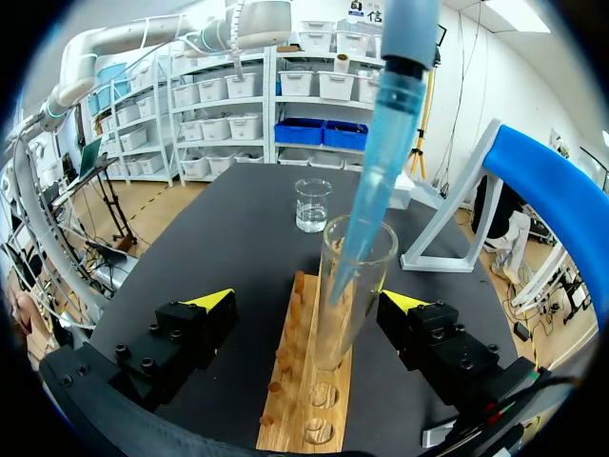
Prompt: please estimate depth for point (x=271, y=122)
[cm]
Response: about 161 cm

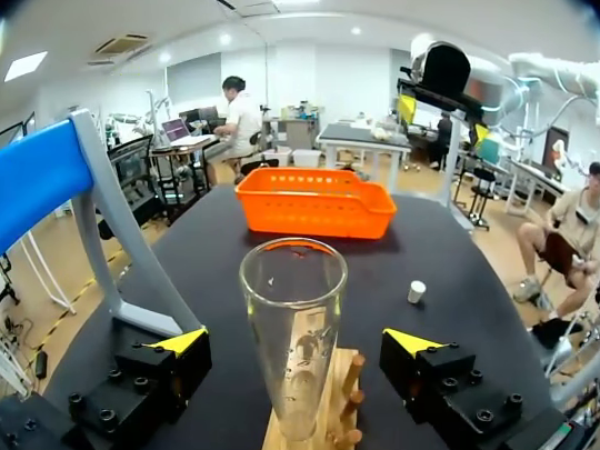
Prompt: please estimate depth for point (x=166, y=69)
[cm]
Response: about 433 cm

